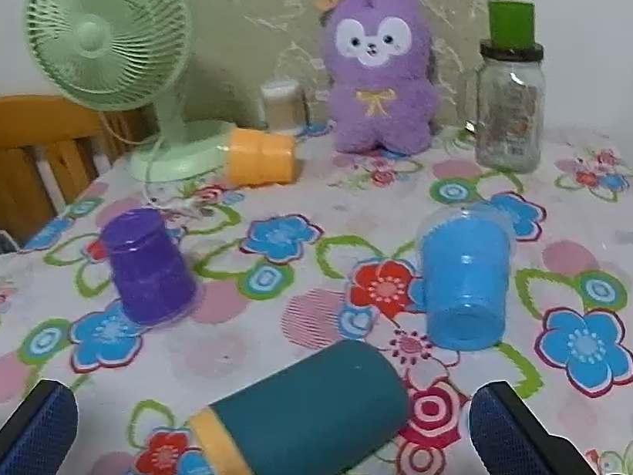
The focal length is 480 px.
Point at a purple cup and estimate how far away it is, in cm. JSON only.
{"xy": [149, 271], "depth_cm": 35.2}
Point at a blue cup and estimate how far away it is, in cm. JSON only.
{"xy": [466, 282], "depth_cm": 28.6}
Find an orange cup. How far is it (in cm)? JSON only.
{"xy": [261, 157], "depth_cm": 51.6}
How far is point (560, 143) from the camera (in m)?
0.524
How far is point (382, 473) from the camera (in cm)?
24.1
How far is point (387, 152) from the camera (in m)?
0.571
